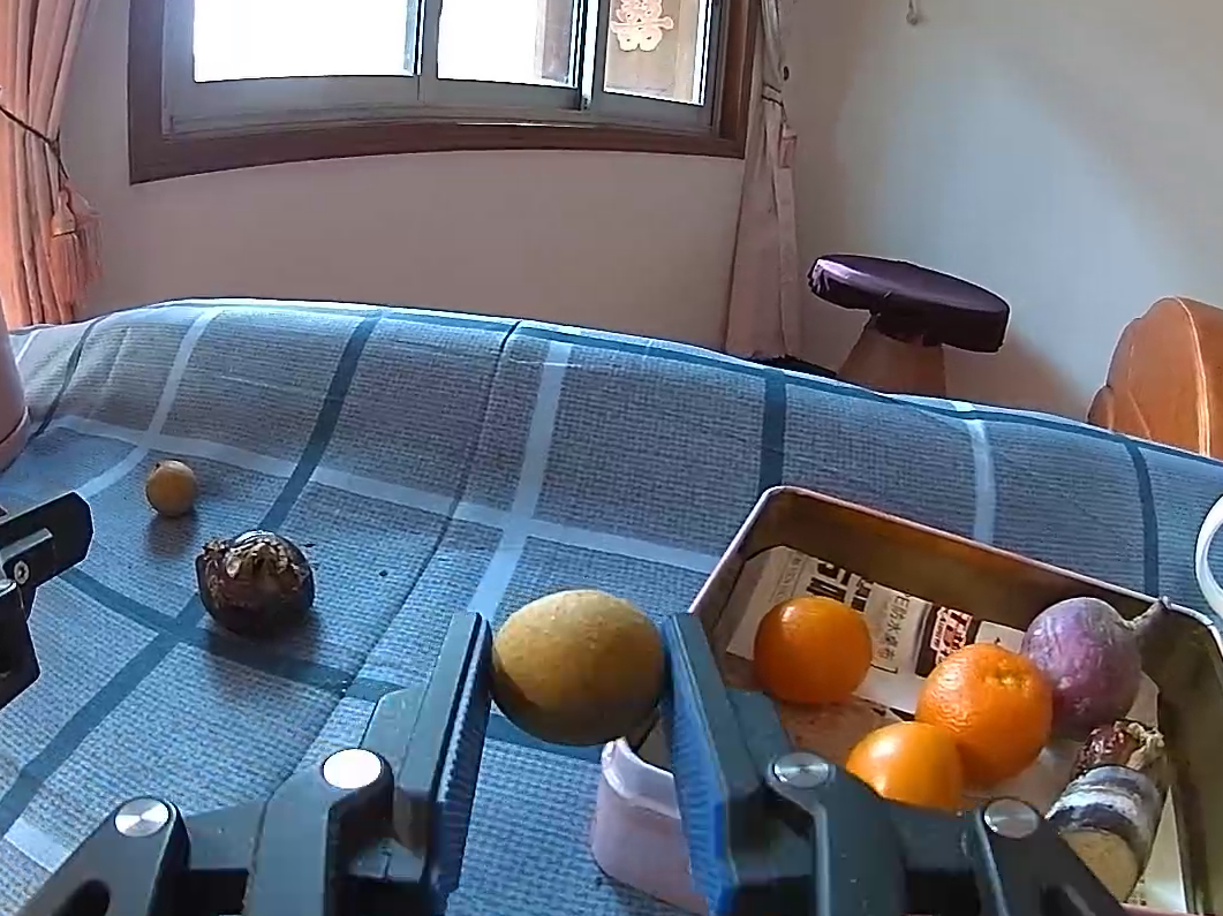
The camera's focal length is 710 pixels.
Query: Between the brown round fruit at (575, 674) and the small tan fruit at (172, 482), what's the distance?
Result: About 25.9 cm.
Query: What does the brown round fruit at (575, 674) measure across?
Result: About 2.6 cm.
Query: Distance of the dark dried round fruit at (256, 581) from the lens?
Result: About 22.6 cm.
